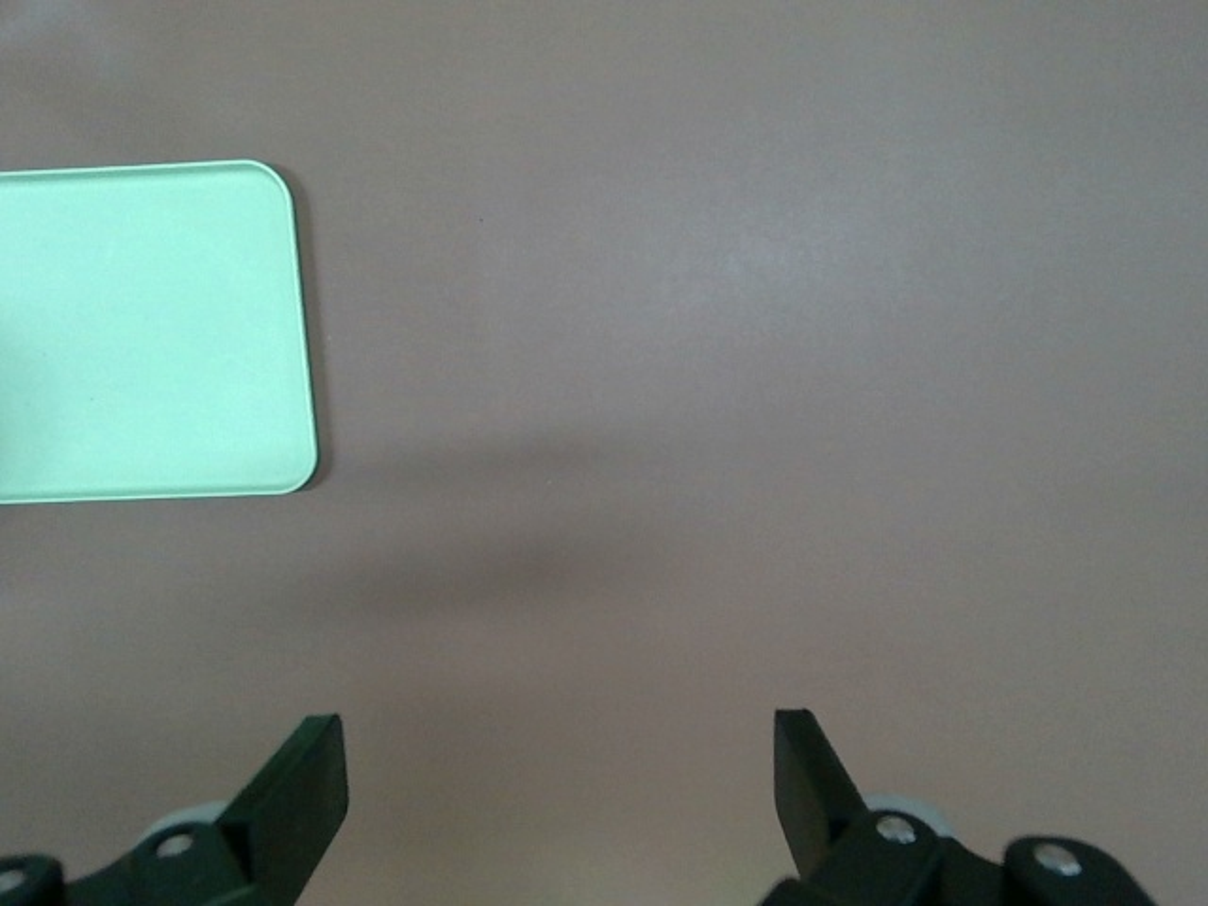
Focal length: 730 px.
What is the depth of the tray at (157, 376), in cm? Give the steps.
Physical size ≈ 26.8 cm
Edge pixels: (147, 167), (159, 497)
Apparent size = sqrt((159 - 147)^2 + (497 - 167)^2) = 330 px
Distance from the camera = focal length * physical size / apparent size = 730 * 26.8 / 330 = 59.3 cm
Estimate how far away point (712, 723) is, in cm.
62.9
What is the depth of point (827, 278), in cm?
56.9
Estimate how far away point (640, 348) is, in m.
0.58
